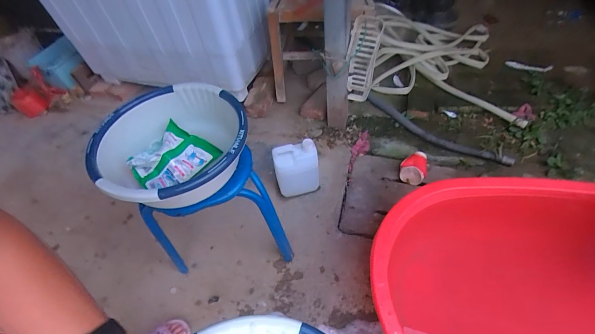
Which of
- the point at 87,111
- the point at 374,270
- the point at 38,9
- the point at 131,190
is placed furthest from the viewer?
the point at 38,9

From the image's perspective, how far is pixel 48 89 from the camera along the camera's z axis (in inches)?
71.20

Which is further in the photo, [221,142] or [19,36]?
[19,36]

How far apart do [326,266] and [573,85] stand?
136.4 cm

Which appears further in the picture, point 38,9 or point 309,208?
point 38,9

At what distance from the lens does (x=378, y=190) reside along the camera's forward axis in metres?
1.21

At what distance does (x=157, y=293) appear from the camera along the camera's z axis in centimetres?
105.3

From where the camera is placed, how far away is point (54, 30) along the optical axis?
78.33 inches

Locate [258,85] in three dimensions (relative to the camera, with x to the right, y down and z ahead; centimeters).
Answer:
(-19.5, -40.8, 157.1)

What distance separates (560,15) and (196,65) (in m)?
1.93

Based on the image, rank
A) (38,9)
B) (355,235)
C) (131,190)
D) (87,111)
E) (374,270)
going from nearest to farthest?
(131,190)
(374,270)
(355,235)
(87,111)
(38,9)

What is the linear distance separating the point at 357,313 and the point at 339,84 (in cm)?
80.3

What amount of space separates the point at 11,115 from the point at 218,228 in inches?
62.36

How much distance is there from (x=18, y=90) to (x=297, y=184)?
1.82 metres

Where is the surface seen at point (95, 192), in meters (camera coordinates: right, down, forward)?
(-0.864, 0.110, 1.339)

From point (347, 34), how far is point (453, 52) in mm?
851

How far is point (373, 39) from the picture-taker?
1.11m

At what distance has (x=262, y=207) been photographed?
32.79 inches

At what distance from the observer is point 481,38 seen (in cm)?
168.4

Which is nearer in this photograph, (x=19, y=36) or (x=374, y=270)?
(x=374, y=270)

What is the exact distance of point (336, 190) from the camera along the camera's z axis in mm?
1221

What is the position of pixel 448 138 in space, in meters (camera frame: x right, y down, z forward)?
(0.633, -0.118, 1.314)

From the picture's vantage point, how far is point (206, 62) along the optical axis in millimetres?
1419
